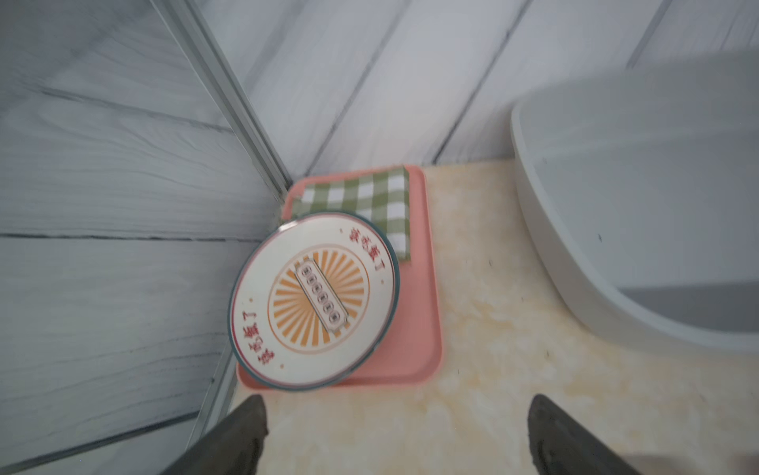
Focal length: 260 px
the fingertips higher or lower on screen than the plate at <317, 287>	Lower.
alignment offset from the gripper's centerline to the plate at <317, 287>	3.2 in left, 3.5 in down.
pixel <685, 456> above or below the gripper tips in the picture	Below.
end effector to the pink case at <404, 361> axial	5.0 in.
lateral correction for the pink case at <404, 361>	Right.
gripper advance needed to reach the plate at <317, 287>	7.7 in.
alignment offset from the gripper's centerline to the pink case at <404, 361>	0.7 in right, 4.9 in down.
